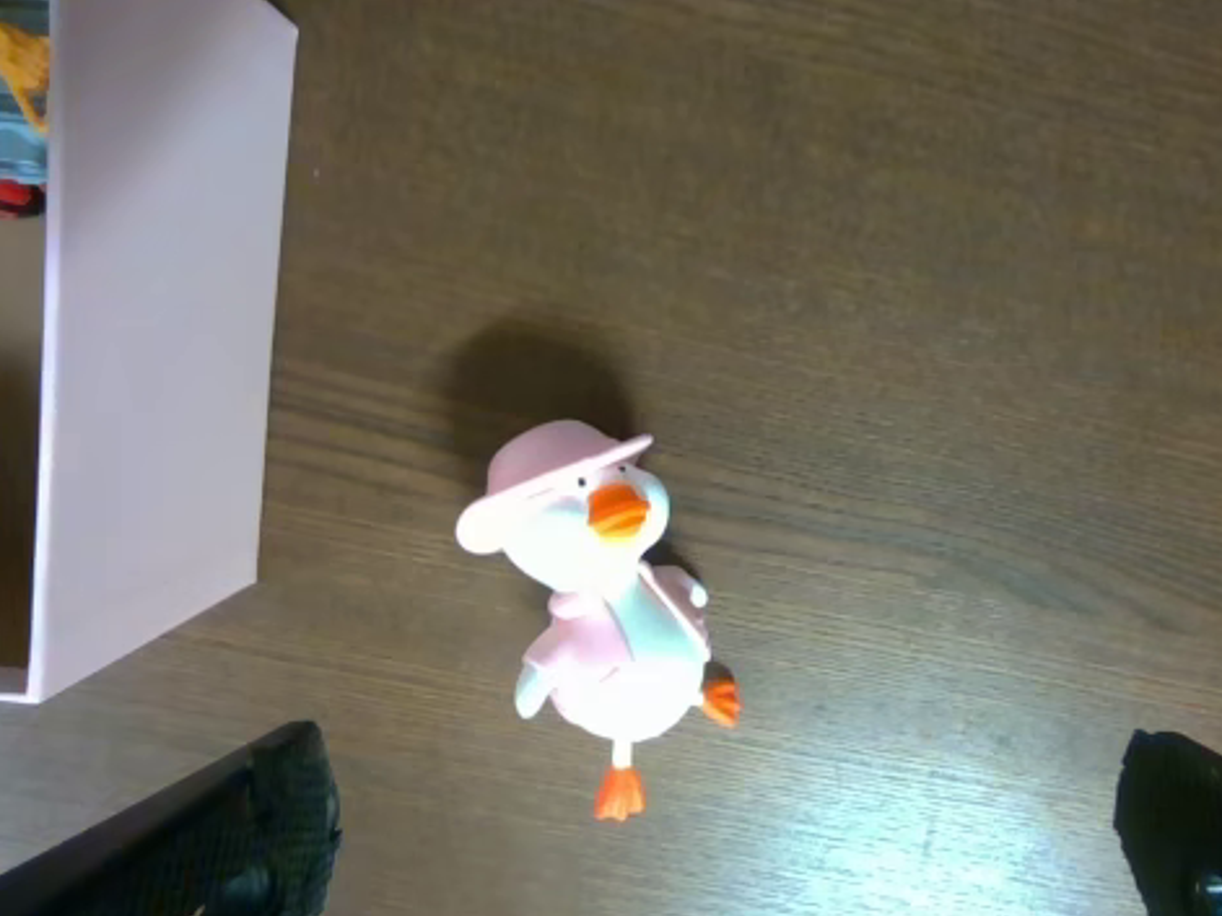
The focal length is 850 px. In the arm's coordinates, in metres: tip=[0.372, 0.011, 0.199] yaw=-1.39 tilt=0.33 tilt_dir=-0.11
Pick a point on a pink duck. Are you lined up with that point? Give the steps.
Pink duck: pixel (595, 608)
Spot straight below the gripper: (681, 495)
Offset right in the picture ≈ -0.028 m
Offset up in the picture ≈ -0.029 m
Picture right, in the arm's axes = (cos(yaw), sin(yaw)) = (cos(-1.39), sin(-1.39)) = (0.180, -0.984)
Picture up, in the arm's axes = (-sin(yaw), cos(yaw)) = (0.984, 0.180)
Move = offset right · picture right + offset up · picture up = -0.028 · (0.180, -0.984) + (-0.029) · (0.984, 0.180) = (-0.034, 0.022) m
Target = tip + move = (0.372, 0.011) + (-0.034, 0.022) = (0.338, 0.033) m
Length of the move = √((-0.034)² + 0.022²) = 0.040 m
Lined up (within 0.02 m)? 0.040 ≥ 0.02, so no
